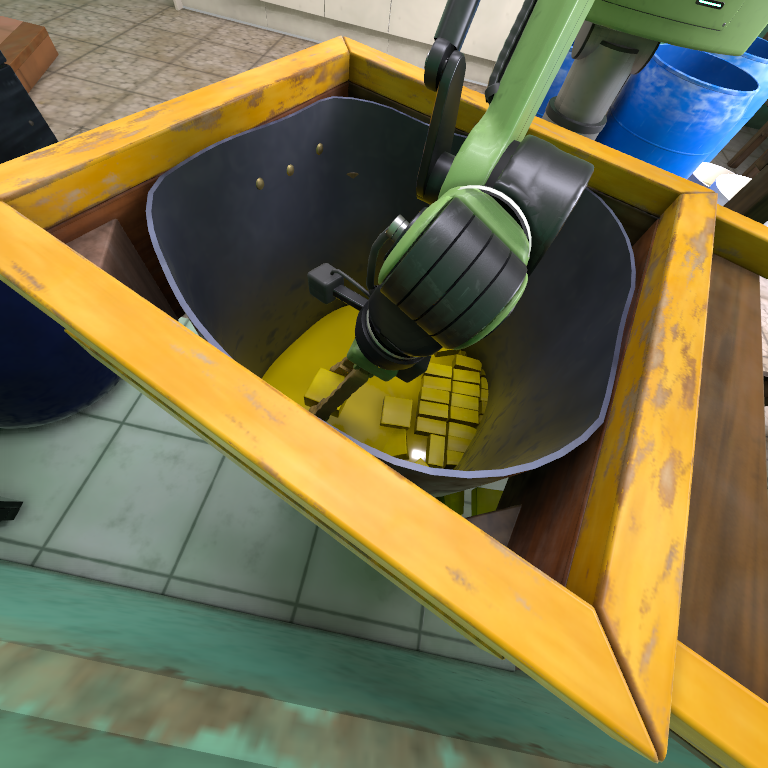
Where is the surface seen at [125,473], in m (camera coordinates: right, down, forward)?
(-0.629, 0.218, 0.821)

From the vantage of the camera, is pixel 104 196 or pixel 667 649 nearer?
pixel 667 649

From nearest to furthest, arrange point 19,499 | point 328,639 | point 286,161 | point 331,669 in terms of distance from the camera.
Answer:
point 286,161, point 331,669, point 328,639, point 19,499

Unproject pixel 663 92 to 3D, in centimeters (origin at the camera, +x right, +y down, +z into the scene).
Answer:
(96.1, -100.2, 115.9)

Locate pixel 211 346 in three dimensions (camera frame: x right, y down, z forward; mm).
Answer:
(-93, -20, 182)

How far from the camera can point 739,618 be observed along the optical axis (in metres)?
0.189

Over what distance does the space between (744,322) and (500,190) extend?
11.11 inches

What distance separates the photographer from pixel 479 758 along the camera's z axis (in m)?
0.309

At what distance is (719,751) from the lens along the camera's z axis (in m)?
0.138

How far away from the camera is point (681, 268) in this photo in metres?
0.273

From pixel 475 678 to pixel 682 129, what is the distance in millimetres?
1770

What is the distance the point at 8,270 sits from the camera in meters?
0.188

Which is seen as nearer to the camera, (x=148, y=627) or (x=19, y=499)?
(x=148, y=627)

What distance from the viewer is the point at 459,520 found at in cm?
15.5

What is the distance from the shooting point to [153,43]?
203.9cm

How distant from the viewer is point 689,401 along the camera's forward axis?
207 millimetres

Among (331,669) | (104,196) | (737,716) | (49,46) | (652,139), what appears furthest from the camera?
(49,46)

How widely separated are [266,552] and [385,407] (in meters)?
0.502

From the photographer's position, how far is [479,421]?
562 millimetres

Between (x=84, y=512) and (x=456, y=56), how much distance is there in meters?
1.046

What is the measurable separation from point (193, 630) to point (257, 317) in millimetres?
467

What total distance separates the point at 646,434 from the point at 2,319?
0.949 meters
